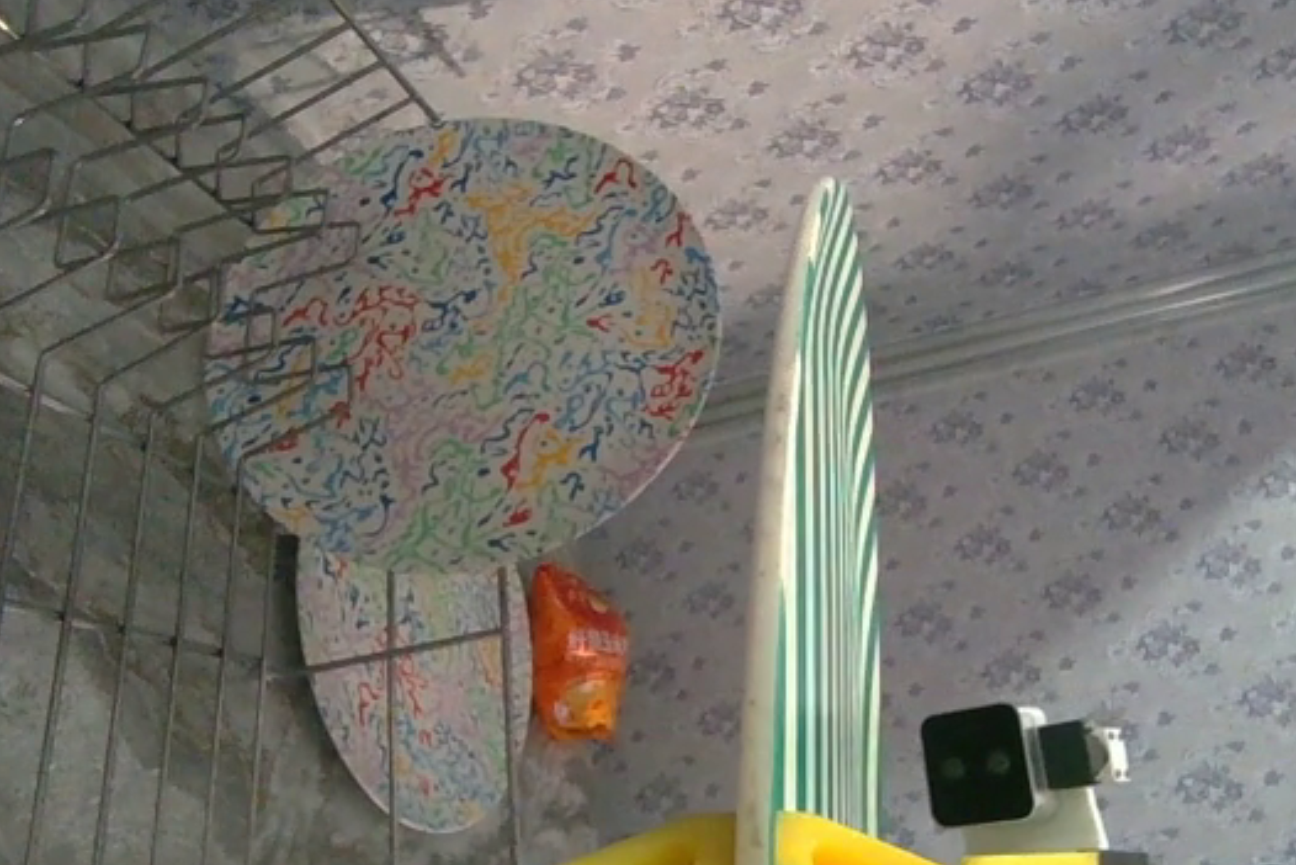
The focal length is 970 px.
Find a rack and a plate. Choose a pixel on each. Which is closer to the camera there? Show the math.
Rack: pixel (158, 846), depth ~ 37.7 cm
Plate: pixel (447, 402), depth ~ 46.8 cm
Comparison: 37.7 < 46.8
Answer: rack
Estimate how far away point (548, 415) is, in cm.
46.4
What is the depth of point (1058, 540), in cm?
85.3
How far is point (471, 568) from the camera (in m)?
0.430
